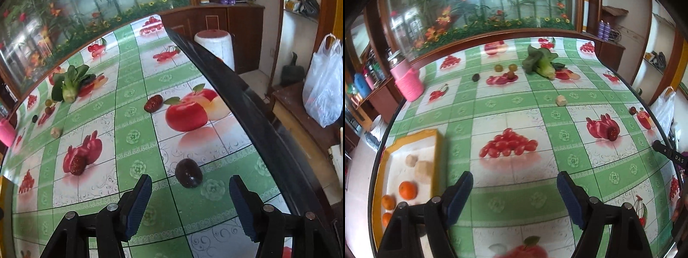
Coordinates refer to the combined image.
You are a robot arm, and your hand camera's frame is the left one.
Query: What's the depth of the glossy dark plum at 189,172 in this frame? Roughly is fine.
Result: 0.13m.
Query: Does the glossy dark plum at 189,172 surpass 0.01m in width?
Result: Yes.
